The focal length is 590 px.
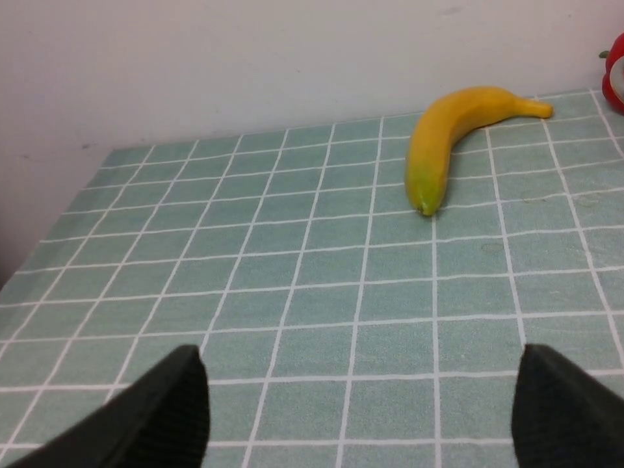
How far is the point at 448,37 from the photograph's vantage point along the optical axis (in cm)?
51.6

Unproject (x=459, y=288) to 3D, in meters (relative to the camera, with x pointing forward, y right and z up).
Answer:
(0.356, 0.091, -0.034)

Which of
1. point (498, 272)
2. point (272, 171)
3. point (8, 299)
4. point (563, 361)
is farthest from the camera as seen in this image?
point (272, 171)

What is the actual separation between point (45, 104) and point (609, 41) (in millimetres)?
548

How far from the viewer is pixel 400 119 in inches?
22.06

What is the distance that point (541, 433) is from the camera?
0.102 metres

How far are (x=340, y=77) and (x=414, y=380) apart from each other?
33.8cm

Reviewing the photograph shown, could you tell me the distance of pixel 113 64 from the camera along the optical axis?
589mm

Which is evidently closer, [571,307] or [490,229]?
[571,307]

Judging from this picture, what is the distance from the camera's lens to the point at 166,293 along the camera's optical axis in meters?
0.424

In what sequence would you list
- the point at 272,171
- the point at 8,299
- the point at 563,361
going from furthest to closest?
1. the point at 272,171
2. the point at 8,299
3. the point at 563,361

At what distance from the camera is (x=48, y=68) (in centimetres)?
60.3

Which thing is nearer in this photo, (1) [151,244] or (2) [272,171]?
(1) [151,244]

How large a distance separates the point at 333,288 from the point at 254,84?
0.274 m

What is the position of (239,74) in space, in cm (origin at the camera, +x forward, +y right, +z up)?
(57.4, -6.9, 15.4)

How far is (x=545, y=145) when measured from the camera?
46.1 cm

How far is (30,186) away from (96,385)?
0.420m

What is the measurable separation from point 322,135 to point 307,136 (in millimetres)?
15

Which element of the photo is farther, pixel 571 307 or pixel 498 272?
pixel 498 272

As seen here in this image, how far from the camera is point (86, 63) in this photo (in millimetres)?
592

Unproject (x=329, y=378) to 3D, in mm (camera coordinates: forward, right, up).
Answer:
(323, 10, -80)

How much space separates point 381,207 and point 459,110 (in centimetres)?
10.8

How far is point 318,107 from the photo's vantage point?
22.92 inches
